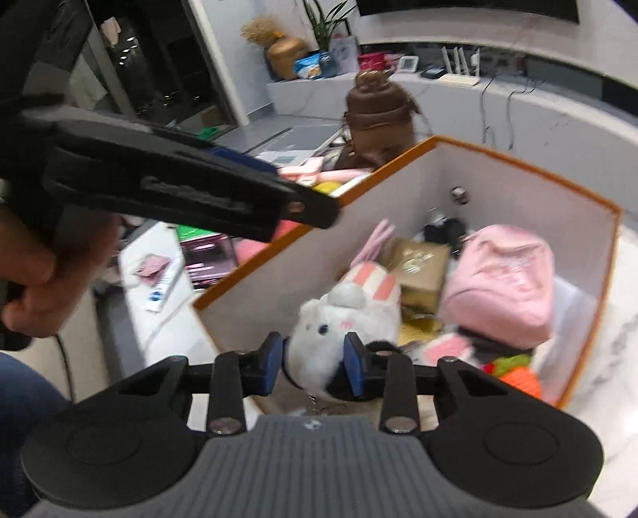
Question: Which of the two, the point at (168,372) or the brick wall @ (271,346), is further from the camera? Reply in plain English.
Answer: This image doesn't seem to have a brick wall in it.

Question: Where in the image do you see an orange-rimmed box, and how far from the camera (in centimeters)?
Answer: (518,171), 22.1 centimetres

